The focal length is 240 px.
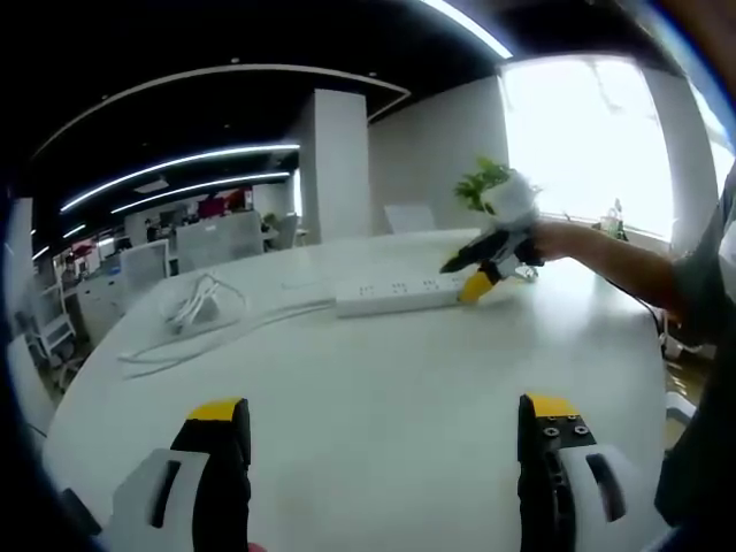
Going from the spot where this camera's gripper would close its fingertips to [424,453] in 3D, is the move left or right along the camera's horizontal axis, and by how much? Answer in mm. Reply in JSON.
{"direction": "right", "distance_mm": 29}

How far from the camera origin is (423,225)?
62.43 inches

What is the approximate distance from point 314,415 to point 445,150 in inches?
115.44

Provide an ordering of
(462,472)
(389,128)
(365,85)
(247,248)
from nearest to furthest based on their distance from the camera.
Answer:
1. (462,472)
2. (247,248)
3. (365,85)
4. (389,128)

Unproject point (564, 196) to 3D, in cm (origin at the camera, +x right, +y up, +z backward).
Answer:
(162.3, 76.2, -156.0)

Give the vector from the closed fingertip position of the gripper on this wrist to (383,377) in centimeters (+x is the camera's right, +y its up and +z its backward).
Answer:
(0.7, -2.2, -5.3)

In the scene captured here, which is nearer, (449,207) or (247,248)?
(247,248)

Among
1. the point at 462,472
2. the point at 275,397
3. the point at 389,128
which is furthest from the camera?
the point at 389,128

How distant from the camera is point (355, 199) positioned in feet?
9.21

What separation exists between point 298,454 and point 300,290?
0.28 meters

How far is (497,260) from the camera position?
1.016ft

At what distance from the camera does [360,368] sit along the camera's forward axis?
0.617ft

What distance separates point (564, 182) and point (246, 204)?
14.232 ft

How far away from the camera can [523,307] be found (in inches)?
10.93

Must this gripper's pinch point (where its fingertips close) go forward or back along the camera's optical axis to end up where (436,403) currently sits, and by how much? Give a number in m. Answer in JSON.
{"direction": "forward", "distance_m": 0.024}

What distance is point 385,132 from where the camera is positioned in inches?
121.07

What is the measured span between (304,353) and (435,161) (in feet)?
9.57

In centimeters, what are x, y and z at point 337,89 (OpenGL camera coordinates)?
(-48.9, 237.1, -224.6)

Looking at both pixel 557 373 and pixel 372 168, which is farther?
pixel 372 168

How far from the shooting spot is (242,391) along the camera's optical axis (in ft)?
0.50

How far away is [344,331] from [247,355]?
0.330 feet

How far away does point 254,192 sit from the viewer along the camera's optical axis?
11.722 feet

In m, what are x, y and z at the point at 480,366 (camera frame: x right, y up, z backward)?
(0.085, -0.068, -0.181)

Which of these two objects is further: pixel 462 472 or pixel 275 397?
pixel 275 397

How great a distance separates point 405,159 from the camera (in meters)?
2.93

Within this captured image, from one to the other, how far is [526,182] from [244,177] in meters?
4.54

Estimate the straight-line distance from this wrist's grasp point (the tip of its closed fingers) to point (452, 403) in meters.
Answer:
0.07
